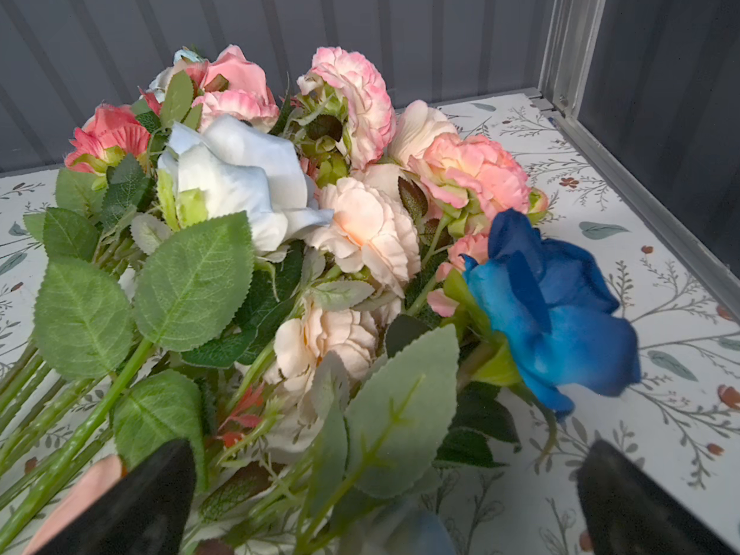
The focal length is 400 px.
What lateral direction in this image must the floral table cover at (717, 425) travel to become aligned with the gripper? Left
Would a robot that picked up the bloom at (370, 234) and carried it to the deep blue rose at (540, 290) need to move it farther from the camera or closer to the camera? Closer
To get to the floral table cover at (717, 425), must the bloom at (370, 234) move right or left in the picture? Right
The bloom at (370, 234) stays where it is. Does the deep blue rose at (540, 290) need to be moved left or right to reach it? Left
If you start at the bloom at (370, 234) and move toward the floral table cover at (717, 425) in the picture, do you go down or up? Down
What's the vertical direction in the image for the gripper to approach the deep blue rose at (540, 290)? Up
